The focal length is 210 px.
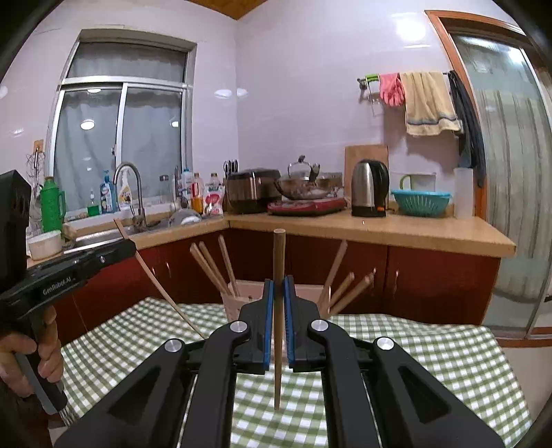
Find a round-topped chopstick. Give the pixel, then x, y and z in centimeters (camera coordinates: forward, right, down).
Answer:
[278,255], at (11.5, 0.1, 1.2)

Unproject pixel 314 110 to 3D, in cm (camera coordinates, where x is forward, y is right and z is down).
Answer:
(118.6, 23.8, -78.7)

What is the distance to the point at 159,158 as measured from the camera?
1362mm

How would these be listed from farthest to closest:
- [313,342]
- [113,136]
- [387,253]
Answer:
1. [113,136]
2. [387,253]
3. [313,342]

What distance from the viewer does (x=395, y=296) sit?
56.3cm

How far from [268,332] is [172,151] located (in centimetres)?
173.2

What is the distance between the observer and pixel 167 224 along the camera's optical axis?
102.7 cm

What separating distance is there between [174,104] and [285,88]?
3.049 ft

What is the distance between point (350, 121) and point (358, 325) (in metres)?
1.09

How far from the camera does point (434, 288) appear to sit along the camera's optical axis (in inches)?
18.71

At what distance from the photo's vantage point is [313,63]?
1.09 m

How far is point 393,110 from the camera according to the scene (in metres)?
0.88

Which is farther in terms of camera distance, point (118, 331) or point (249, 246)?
point (249, 246)

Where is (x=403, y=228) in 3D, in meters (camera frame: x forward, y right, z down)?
(0.555, 0.378, -0.012)

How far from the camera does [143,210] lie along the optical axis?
1048 mm

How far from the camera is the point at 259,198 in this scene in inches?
43.07

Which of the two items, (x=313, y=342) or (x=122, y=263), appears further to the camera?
(x=122, y=263)

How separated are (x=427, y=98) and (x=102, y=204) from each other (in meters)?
1.86

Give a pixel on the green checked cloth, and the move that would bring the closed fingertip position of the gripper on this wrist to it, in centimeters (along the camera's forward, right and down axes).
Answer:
(431, 358), offset (14.4, 29.9, 21.0)
